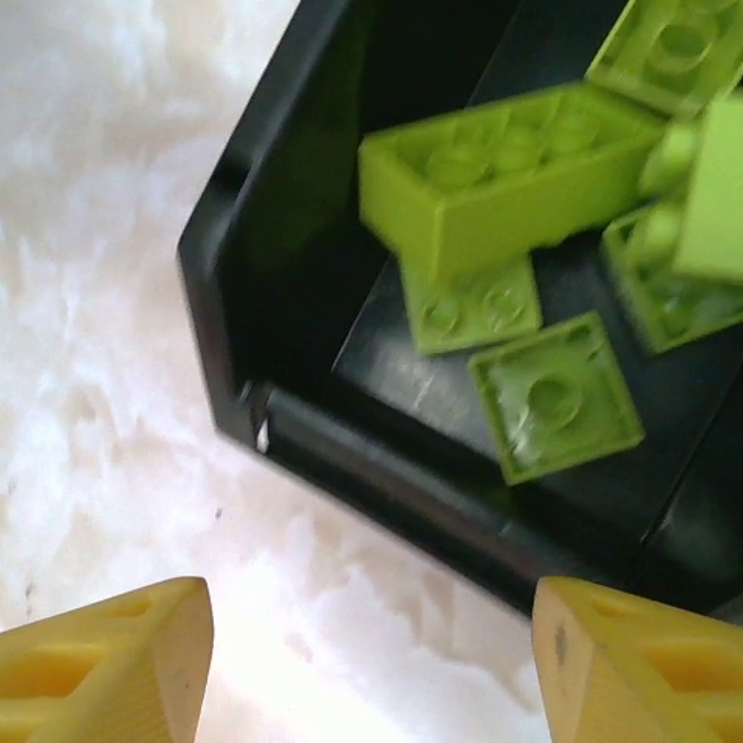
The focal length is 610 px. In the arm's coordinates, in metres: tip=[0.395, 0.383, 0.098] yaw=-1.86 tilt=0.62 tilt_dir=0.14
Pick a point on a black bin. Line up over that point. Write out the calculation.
Black bin: at (725, 517)
Where the gripper would land: (430, 553)
Gap right in the picture ~ 0.062 m
Gap up in the picture ~ 0.009 m
Picture right, in the arm's axes = (cos(yaw), sin(yaw)) = (cos(-1.86), sin(-1.86)) = (-0.285, -0.958)
Picture up, in the arm's axes = (-sin(yaw), cos(yaw)) = (0.958, -0.285)
Move = gap right * picture right + gap up * picture up = 0.062 * (-0.285, -0.958) + 0.009 * (0.958, -0.285) = (-0.009, -0.062) m
Target = tip + move = (0.395, 0.383) + (-0.009, -0.062) = (0.386, 0.321) m
Length of the move = sqrt((-0.009)**2 + (-0.062)**2) = 0.063 m
Lined up to begin with (within 0.02 m)? 0.063 >= 0.02, so no
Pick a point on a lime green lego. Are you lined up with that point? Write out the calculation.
Lime green lego: at (551, 387)
Where the gripper would land: (430, 553)
Gap right in the picture ~ 0.028 m
Gap up in the picture ~ 0.039 m
Picture right, in the arm's axes = (cos(yaw), sin(yaw)) = (cos(-1.86), sin(-1.86)) = (-0.285, -0.958)
Picture up, in the arm's axes = (-sin(yaw), cos(yaw)) = (0.958, -0.285)
Move = gap right * picture right + gap up * picture up = 0.028 * (-0.285, -0.958) + 0.039 * (0.958, -0.285) = (0.029, -0.038) m
Target = tip + move = (0.395, 0.383) + (0.029, -0.038) = (0.424, 0.345) m
Length of the move = sqrt(0.029**2 + (-0.038)**2) = 0.048 m
Lined up (within 0.02 m)? 0.048 >= 0.02, so no
